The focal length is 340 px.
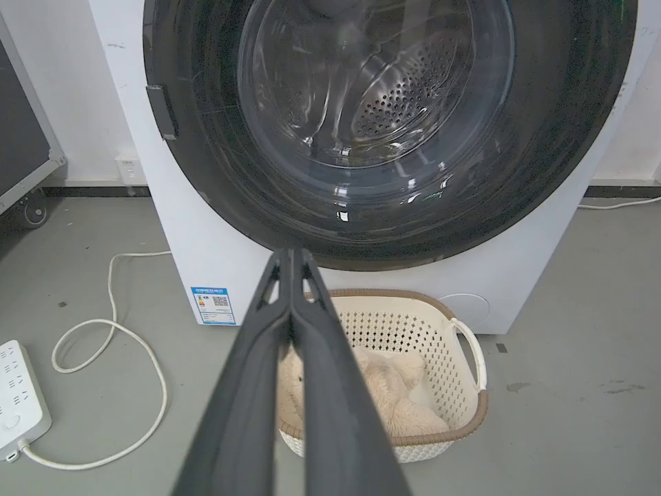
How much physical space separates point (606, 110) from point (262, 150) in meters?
0.379

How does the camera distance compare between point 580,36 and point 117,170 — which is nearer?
point 580,36

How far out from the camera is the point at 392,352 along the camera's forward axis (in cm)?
61.3

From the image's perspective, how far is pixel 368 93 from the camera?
0.423m

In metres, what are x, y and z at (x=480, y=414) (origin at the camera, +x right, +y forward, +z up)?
(0.179, 0.420, -0.199)

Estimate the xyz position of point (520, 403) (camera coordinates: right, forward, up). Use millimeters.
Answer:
(324, 603, -265)

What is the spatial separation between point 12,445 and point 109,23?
2.149 feet

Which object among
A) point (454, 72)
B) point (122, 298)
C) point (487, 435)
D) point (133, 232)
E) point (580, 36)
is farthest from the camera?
point (133, 232)

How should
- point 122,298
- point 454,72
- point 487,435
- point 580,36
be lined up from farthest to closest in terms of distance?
point 122,298 > point 487,435 > point 454,72 > point 580,36

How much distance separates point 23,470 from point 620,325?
44.63 inches

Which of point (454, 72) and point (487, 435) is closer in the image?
point (454, 72)

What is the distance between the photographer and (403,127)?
0.447 meters

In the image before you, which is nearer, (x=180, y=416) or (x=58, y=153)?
(x=180, y=416)

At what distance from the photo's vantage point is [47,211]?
1.063m

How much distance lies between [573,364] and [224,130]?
73.5cm

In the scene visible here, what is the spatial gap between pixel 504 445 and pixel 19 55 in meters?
1.437

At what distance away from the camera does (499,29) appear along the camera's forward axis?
359 millimetres

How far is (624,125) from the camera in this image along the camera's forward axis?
0.945 meters

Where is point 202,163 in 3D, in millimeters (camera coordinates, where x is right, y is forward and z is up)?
(-161, 408, 106)

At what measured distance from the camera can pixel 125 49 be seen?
350 mm

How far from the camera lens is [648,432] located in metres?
0.565

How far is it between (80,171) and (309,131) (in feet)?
3.365

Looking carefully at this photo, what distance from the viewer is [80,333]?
687mm
